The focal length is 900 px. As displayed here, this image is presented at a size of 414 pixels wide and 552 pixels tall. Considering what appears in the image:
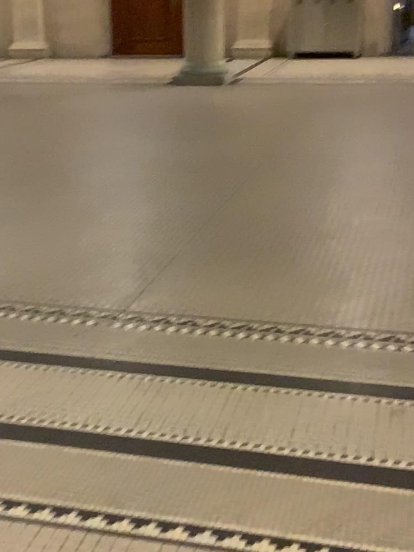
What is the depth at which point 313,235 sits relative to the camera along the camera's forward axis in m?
5.03

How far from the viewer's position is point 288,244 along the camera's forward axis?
4.92 m

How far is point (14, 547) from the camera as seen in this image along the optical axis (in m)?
2.37

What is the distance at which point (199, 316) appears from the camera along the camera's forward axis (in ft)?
13.3

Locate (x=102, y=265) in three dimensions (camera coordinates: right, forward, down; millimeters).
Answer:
(-542, 4666, -55)

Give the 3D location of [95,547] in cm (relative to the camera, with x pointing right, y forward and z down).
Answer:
(-30, 237, 73)

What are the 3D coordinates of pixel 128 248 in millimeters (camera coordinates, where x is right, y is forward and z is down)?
(-429, 4884, -149)

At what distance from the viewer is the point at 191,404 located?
3206 mm

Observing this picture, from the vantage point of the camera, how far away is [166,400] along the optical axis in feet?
10.6

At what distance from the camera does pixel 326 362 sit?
355 cm

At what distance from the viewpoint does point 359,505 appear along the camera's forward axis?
258 centimetres

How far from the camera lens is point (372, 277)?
445 centimetres
